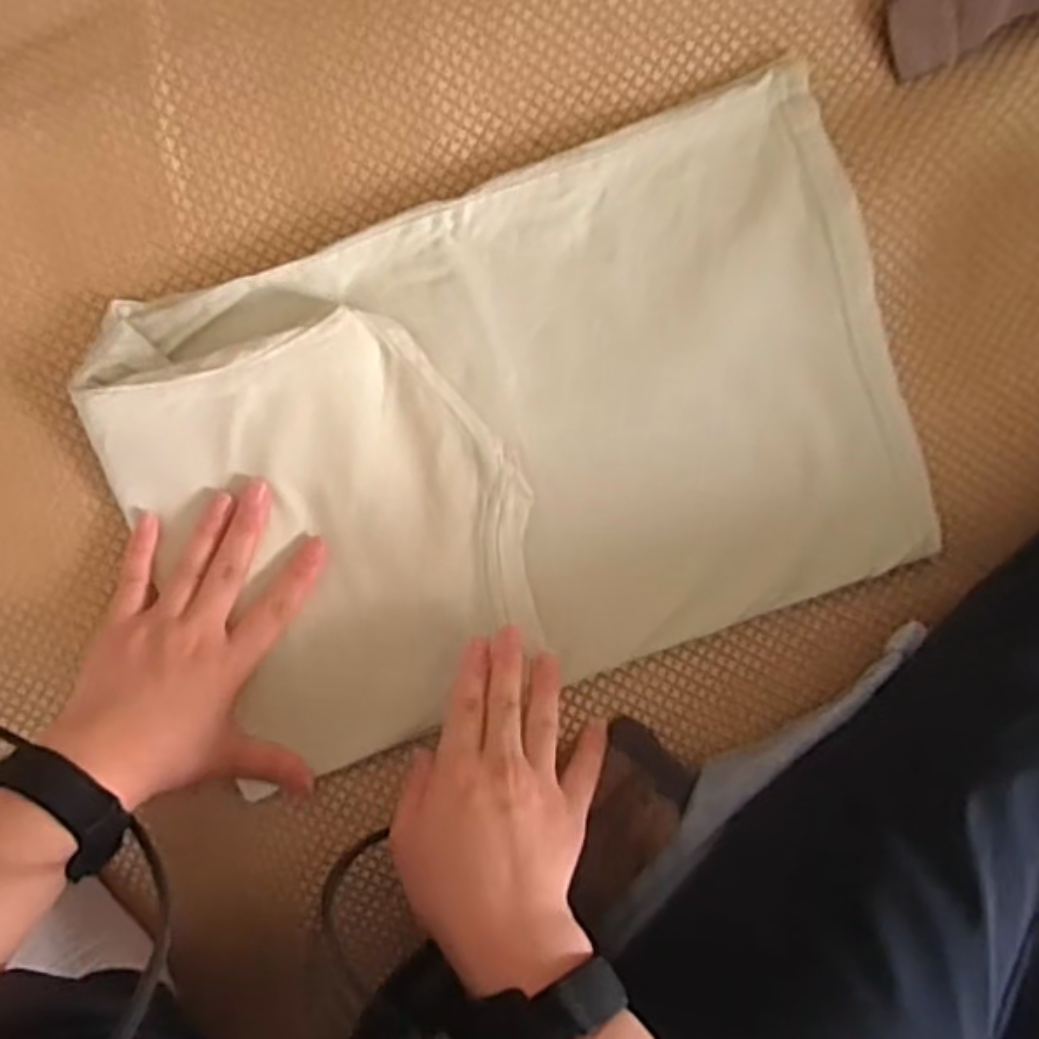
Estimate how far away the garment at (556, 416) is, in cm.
48.9
